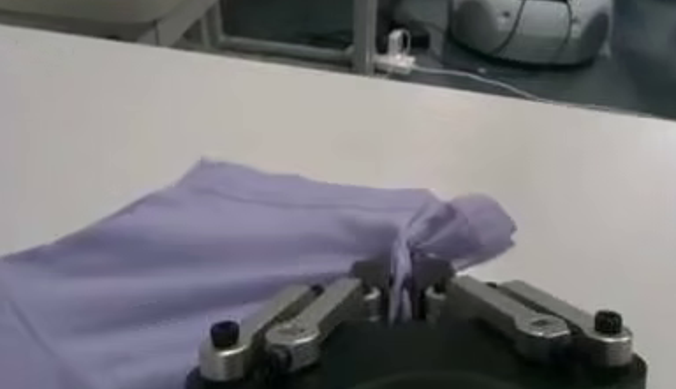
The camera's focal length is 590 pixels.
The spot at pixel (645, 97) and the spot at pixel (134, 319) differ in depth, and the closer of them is the spot at pixel (134, 319).
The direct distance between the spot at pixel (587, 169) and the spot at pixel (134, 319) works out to 21.9 centimeters.
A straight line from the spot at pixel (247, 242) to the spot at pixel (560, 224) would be 14.0 centimeters long.
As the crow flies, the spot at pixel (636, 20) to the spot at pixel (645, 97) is 68.0 centimeters.
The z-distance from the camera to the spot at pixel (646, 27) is 228.8 centimeters.
